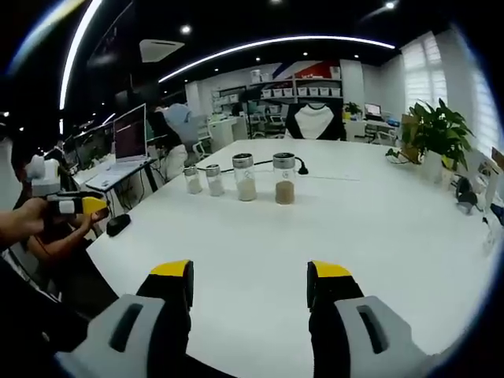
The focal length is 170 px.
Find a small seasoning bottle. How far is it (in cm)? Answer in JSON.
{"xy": [214, 177], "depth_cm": 47.4}
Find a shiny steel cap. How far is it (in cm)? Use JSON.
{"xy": [284, 161], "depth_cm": 37.3}
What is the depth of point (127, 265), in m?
0.27
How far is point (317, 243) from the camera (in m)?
0.29
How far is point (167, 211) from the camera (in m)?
0.45
